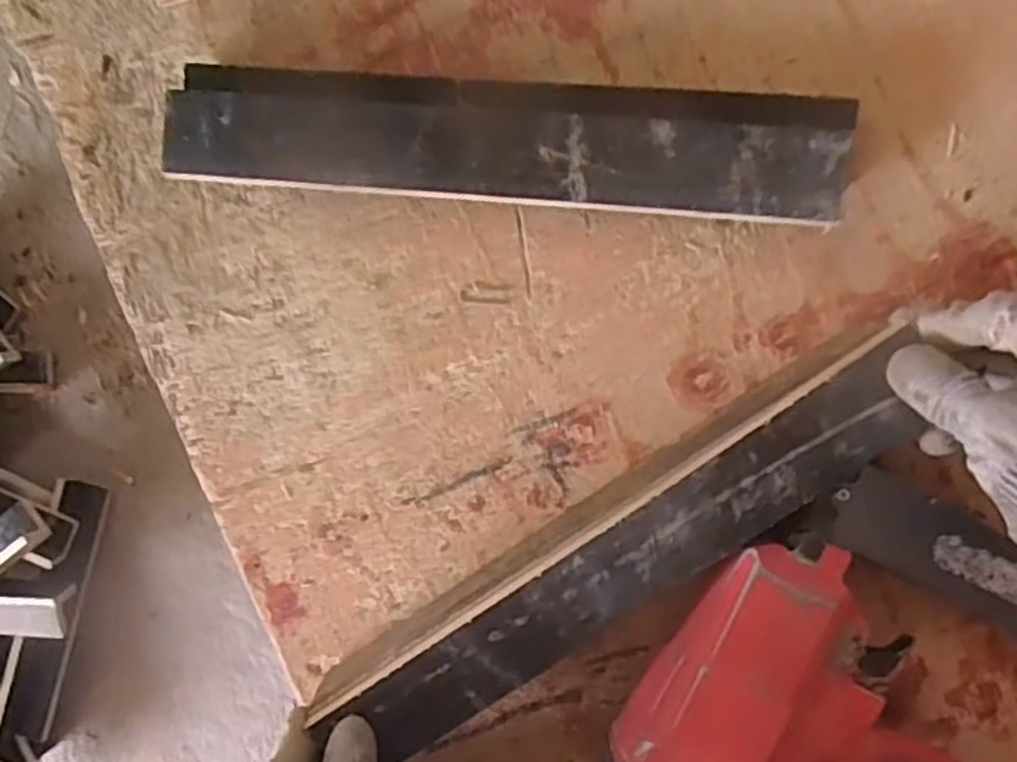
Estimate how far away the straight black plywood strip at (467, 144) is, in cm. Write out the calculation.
Edges: (162, 122), (851, 161)
Actual size ≈ 38.1 cm
Apparent size = √((851 - 162)² + (161 - 122)²) = 690 px
Focal length ≈ 810 px
Depth = focal length × actual size / apparent size = 810 × 38.1 / 690 = 44.7 cm
